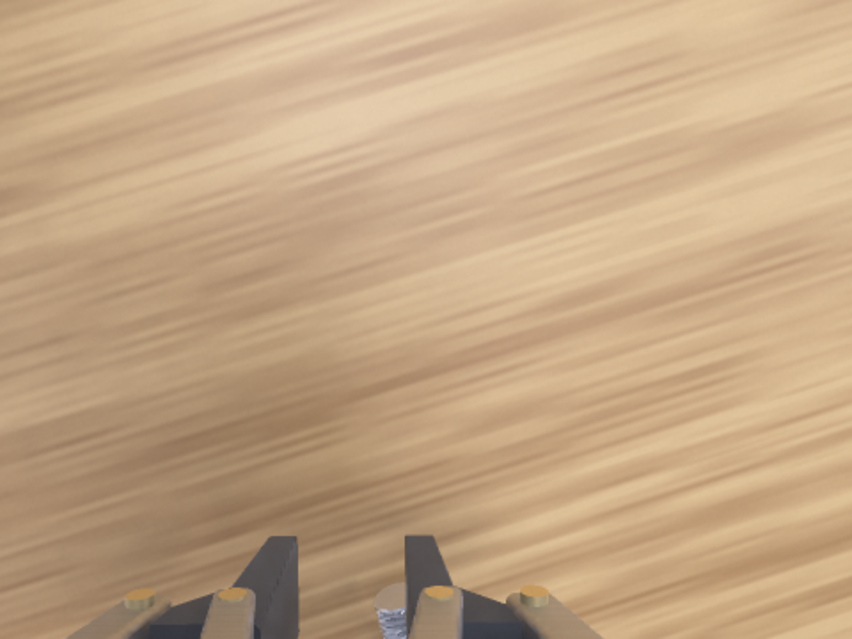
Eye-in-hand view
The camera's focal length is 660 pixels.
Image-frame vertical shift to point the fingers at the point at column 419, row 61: up
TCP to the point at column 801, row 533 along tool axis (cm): 4.3
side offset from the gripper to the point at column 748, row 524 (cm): right: 10.6
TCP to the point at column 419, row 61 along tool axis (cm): 1.3
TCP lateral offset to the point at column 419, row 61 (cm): right: 1.5
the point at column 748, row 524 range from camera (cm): 18.0
